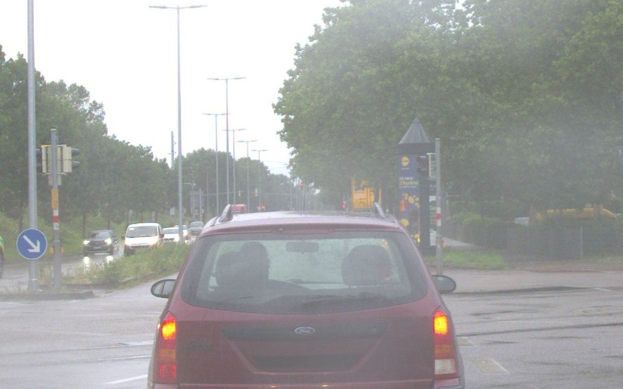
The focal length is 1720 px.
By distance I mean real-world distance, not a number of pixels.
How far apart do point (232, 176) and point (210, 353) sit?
849mm

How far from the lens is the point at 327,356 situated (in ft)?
26.9

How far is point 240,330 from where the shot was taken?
8.22 m

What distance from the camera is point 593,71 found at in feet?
222

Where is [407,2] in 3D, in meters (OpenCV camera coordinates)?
(3.98, -7.90, 71.74)

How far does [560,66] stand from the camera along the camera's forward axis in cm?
7082

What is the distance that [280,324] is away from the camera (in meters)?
8.20

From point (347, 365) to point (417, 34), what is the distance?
63932 millimetres

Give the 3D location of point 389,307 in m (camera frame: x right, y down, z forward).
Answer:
(0.37, 0.54, 8.21)

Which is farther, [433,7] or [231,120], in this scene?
[433,7]

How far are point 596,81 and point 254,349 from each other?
60272 mm

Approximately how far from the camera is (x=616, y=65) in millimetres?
69136

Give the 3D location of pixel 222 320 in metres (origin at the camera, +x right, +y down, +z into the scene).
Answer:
(-0.42, 0.60, 8.16)

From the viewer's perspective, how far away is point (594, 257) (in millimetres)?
69767

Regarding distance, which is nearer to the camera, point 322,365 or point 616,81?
point 322,365

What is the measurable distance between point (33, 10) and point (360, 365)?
1015 inches

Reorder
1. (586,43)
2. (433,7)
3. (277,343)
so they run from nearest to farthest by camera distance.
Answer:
(277,343) → (586,43) → (433,7)

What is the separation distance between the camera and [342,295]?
27.1 ft

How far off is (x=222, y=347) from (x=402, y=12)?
210 ft

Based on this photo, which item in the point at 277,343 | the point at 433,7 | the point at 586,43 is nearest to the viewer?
the point at 277,343

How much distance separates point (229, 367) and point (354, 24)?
6234 cm

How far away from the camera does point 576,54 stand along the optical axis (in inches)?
2680
